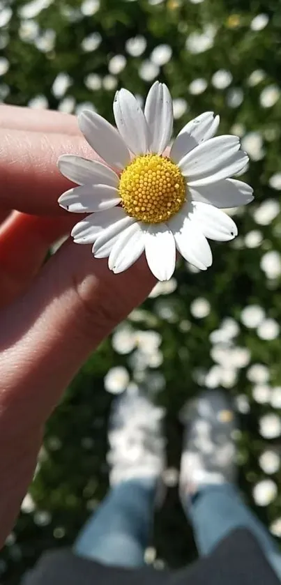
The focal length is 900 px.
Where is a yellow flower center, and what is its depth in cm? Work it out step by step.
Pixel: (152, 188)
Edges: (146, 154), (157, 222)
Span in the image = √((157 − 146)² + (222 − 154)²) = 69 px
Actual span ≈ 1.3 cm
Distance = focal length × actual span ÷ span in the image = 900 × 1.3 ÷ 69 = 17.0 cm
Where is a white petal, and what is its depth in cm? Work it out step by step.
Pixel: (159, 117)
Edges: (158, 81), (159, 153)
Span in the image = √((159 − 158)² + (153 − 81)²) = 72 px
Actual span ≈ 1.3 cm
Distance = focal length × actual span ÷ span in the image = 900 × 1.3 ÷ 72 = 16.2 cm
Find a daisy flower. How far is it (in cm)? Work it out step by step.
Pixel: (154, 185)
Edges: (59, 160), (246, 203)
Span in the image = √((246 − 59)² + (203 − 160)²) = 192 px
Actual span ≈ 3.6 cm
Distance = focal length × actual span ÷ span in the image = 900 × 3.6 ÷ 192 = 16.9 cm
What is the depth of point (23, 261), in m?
0.247
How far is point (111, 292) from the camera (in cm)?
19.2
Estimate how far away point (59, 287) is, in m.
0.195
